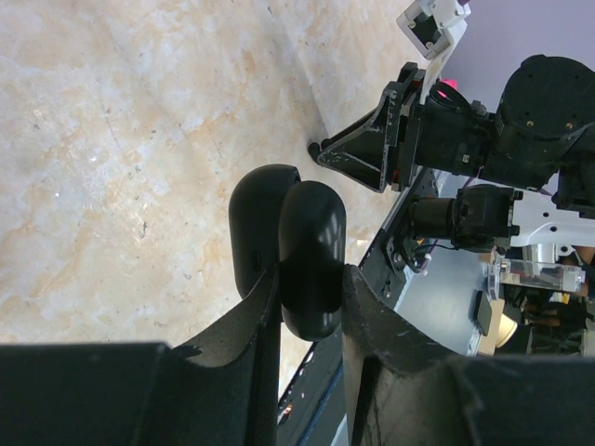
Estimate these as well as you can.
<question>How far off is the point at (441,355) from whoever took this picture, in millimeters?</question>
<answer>Its depth is about 73 millimeters.</answer>
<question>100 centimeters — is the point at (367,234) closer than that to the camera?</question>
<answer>yep</answer>
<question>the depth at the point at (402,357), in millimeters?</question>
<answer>Somewhere near 71 millimeters.</answer>
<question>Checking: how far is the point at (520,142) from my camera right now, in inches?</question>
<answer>That's 10.6 inches.</answer>
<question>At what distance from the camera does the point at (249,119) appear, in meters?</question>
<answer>It's 0.347 meters away.</answer>
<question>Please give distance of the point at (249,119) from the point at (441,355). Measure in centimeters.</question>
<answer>Close to 30.4 centimeters.</answer>
